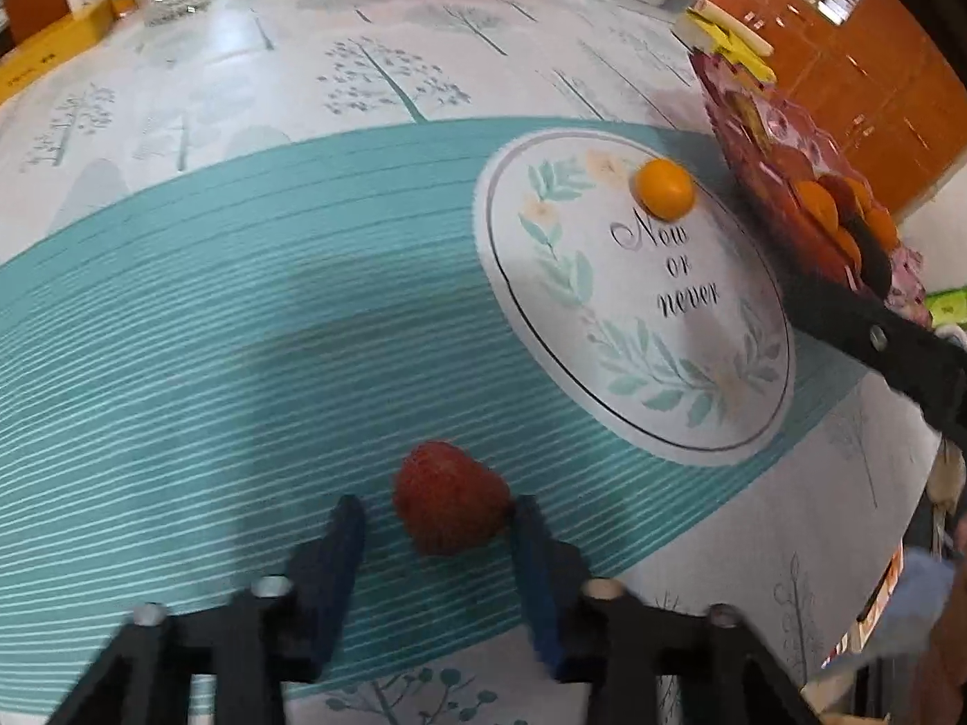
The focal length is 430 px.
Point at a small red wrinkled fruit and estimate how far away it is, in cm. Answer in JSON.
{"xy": [450, 501], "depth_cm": 10.6}
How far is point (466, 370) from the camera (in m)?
0.148
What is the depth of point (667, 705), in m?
0.116
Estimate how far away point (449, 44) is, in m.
0.229
